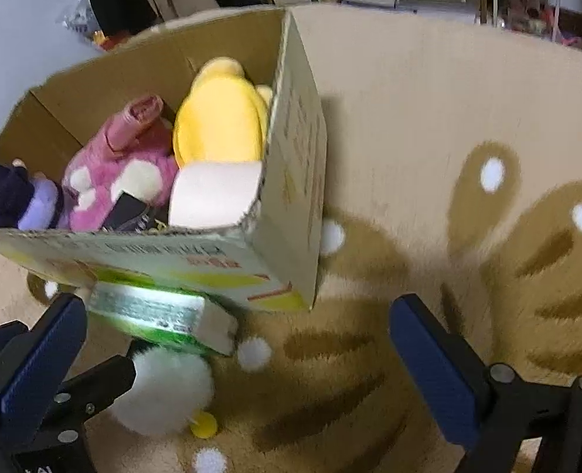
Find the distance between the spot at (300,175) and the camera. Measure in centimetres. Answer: about 17.6 cm
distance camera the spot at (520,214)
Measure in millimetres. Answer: about 202 mm
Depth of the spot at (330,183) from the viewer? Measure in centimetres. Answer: about 25.4 cm
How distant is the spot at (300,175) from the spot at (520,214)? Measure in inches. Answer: about 5.9 in
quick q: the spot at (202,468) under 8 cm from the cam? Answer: no
